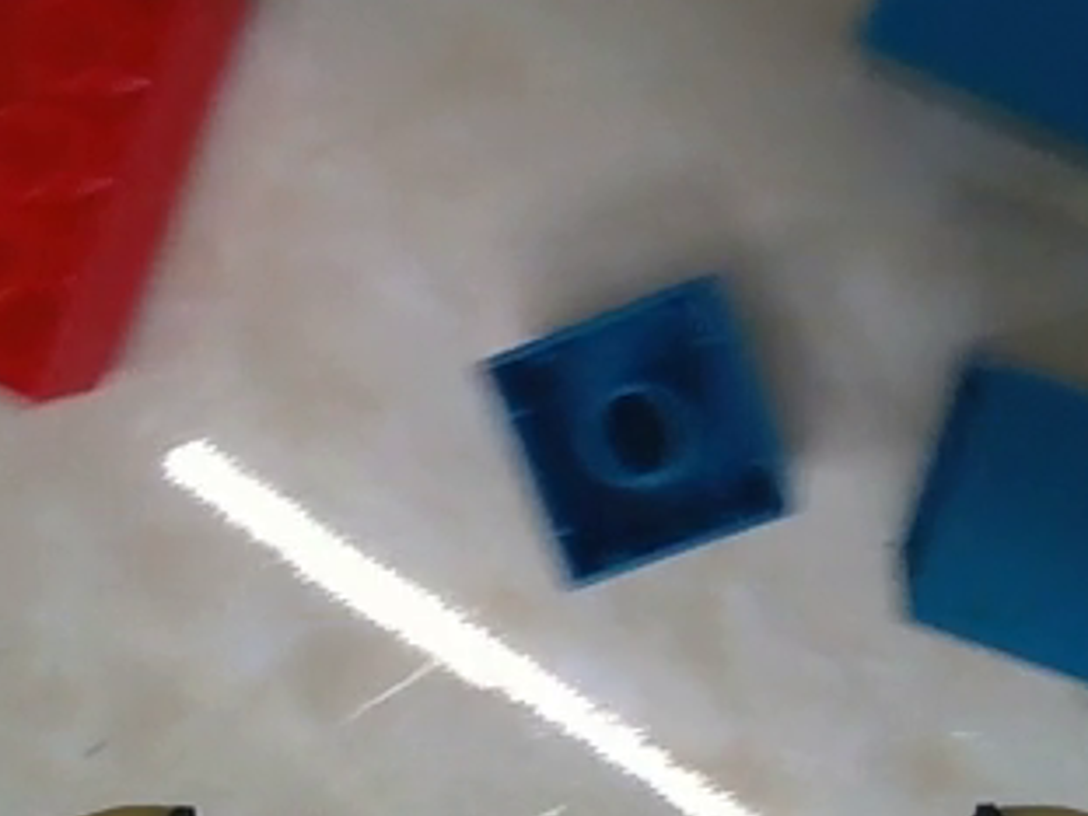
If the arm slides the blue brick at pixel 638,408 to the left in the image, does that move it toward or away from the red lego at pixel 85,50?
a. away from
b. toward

b.

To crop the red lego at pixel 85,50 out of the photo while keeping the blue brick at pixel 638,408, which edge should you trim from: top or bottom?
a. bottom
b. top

b.

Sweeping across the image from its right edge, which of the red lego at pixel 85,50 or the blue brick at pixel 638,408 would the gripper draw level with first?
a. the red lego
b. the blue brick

b.

